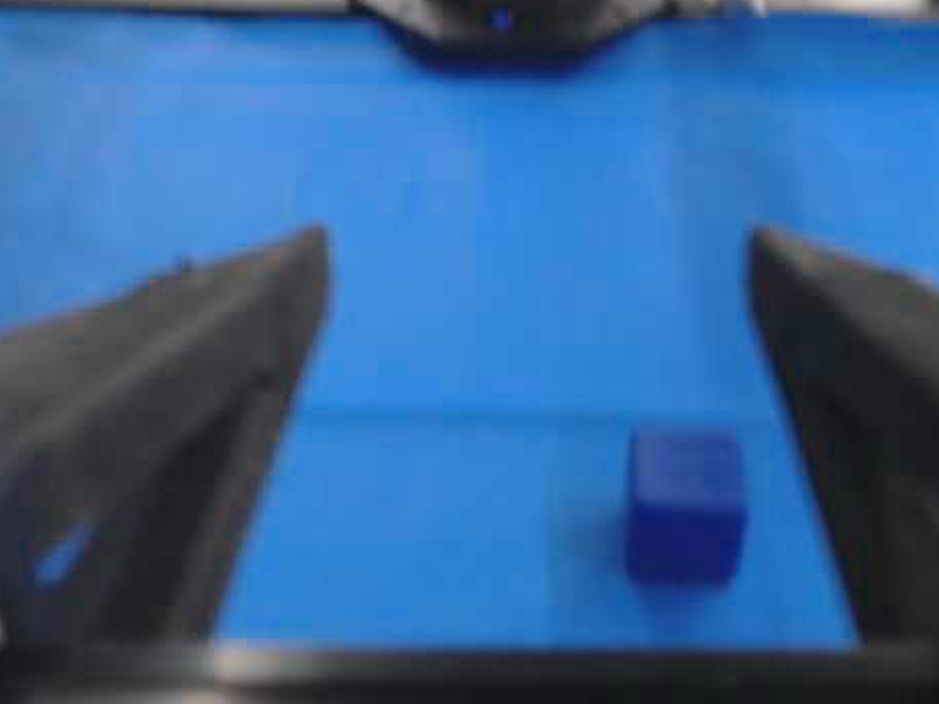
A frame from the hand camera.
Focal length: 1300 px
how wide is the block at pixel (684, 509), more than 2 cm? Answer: yes
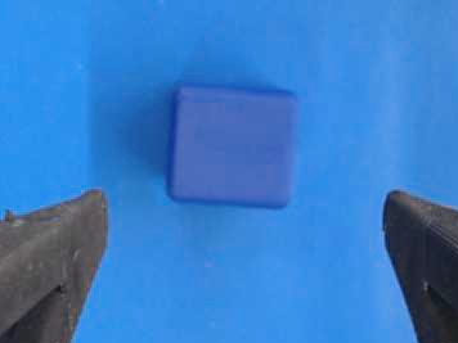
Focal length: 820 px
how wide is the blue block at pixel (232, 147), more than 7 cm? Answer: no
